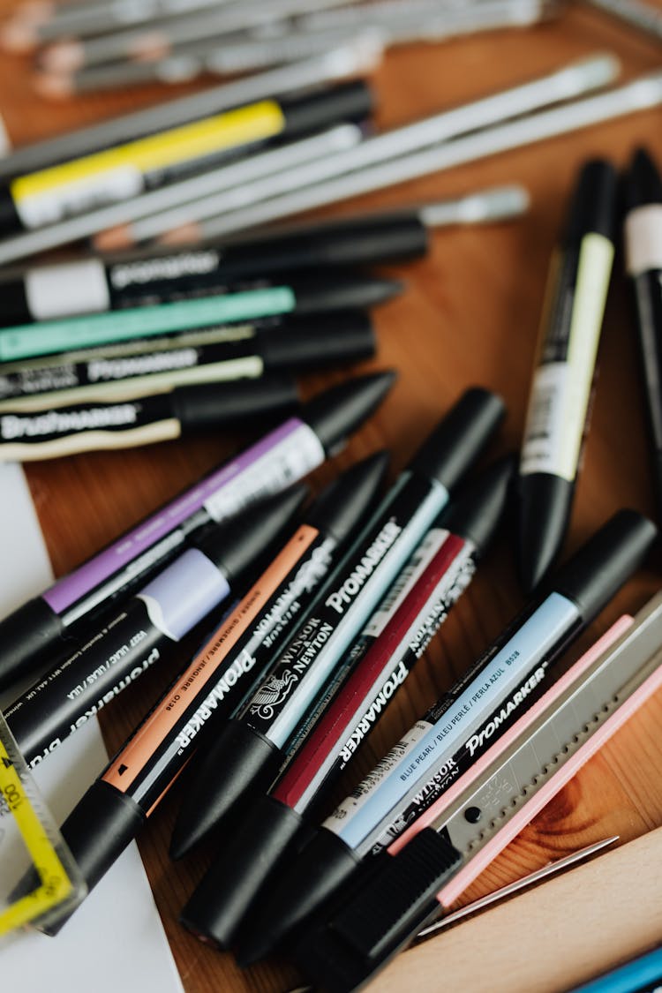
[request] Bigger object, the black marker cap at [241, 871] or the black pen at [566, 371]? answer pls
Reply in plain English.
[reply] The black pen comes out bigger.
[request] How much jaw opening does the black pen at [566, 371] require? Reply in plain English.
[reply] 1.6 centimeters wide.
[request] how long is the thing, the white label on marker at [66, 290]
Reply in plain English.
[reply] Looks like 2.4 centimeters.
